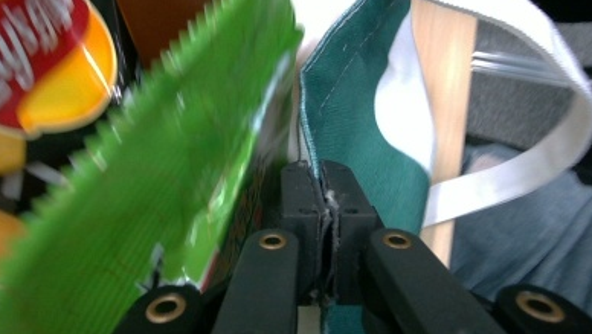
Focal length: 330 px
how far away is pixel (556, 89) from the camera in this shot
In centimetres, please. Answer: approx. 112.4 centimetres
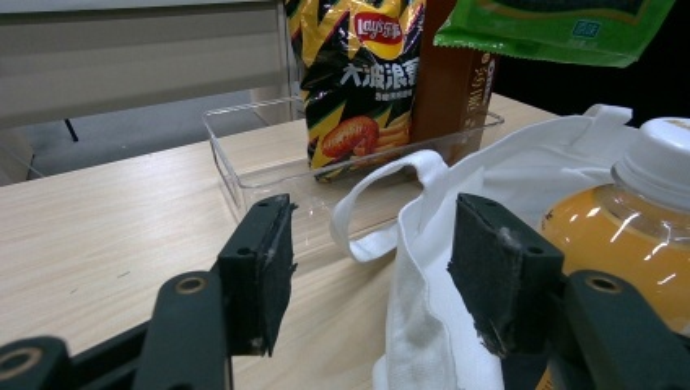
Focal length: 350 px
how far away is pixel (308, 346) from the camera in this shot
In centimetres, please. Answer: approx. 22.6 centimetres
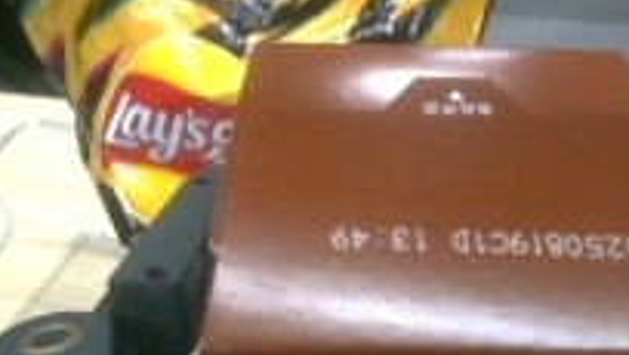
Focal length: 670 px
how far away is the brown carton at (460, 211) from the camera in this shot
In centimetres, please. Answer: approx. 7.6 centimetres
